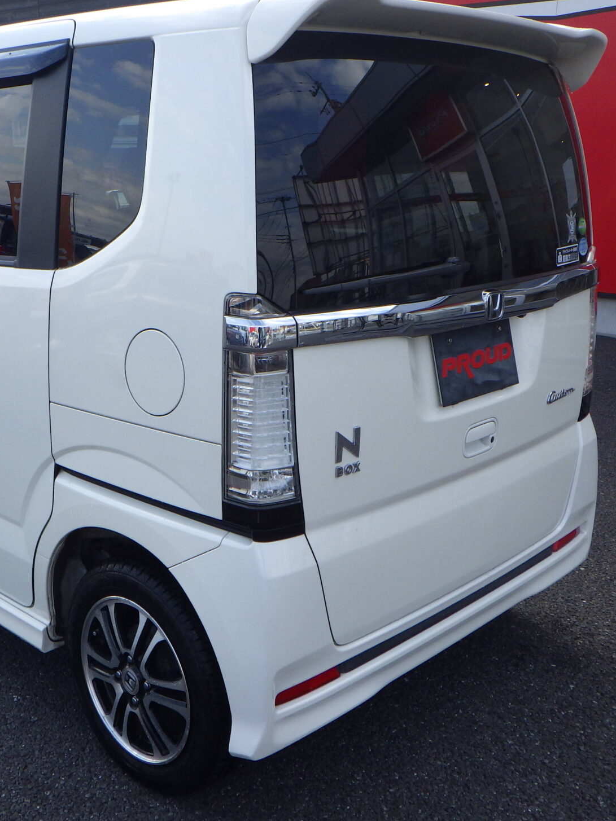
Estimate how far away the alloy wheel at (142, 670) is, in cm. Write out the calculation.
Edge pixels: (106, 596), (163, 764)
Physical size ≈ 39.9 cm
Apparent size = √((163 - 106)² + (764 - 596)²) = 177 px
Focal length ≈ 940 px
Depth = focal length · physical size / apparent size = 940 · 39.9 / 177 = 211.9 cm
